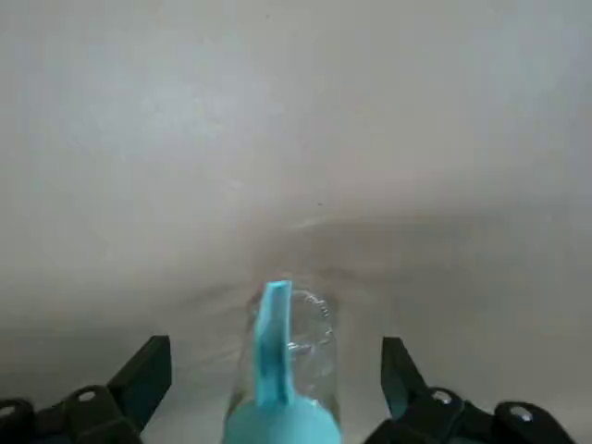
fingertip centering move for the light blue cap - 0.0 centimetres to the right; 4.0 centimetres down
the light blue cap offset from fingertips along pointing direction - 0.8 centimetres
